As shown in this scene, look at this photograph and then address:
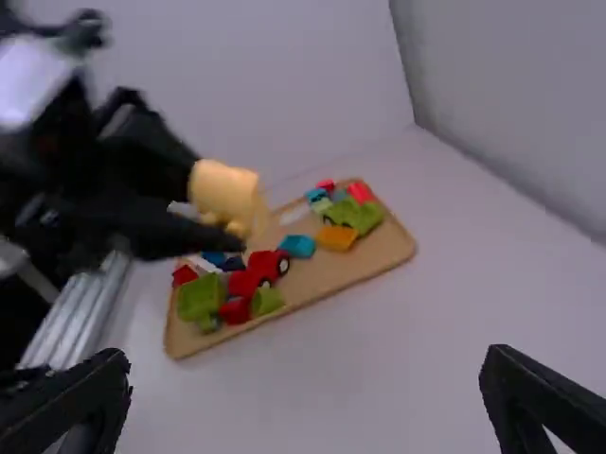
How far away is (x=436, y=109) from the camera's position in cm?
74.2

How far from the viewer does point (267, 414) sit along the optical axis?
0.389 metres

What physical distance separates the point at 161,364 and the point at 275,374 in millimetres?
181

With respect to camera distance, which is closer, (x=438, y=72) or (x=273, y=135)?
(x=438, y=72)

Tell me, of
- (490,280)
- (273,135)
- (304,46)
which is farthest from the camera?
(273,135)

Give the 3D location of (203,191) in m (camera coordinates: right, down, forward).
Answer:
(-0.054, -0.021, 0.197)

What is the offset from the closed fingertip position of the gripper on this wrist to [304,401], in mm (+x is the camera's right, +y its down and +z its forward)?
(-1, 143, 291)

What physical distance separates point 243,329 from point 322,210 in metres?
0.245

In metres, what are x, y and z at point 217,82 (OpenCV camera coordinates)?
(-0.167, -0.285, 0.709)

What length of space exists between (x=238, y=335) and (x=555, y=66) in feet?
1.625

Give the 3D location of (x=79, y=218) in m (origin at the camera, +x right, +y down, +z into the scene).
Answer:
(-0.113, -0.007, 0.185)

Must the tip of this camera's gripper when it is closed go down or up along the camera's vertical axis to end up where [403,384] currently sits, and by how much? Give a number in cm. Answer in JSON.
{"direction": "down", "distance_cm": 11.5}

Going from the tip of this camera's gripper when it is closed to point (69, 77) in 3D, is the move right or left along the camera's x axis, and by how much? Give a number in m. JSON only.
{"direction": "left", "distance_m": 0.096}

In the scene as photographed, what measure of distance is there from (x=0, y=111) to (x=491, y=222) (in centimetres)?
51.4

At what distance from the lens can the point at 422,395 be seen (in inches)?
13.63

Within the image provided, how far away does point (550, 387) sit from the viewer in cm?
6.9

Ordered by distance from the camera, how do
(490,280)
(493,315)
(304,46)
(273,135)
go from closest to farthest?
(493,315) → (490,280) → (304,46) → (273,135)

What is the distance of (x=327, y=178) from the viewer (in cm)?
77.0

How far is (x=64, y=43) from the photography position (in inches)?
5.82

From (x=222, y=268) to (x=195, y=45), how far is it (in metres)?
0.413

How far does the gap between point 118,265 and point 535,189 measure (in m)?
0.732

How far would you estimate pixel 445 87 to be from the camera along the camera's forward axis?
26.27 inches

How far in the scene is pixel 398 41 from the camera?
73.1cm

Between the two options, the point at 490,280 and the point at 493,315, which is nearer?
the point at 493,315

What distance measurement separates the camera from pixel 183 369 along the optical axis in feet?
1.590

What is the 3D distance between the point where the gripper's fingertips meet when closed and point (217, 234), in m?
0.117

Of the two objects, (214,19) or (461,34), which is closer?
(461,34)
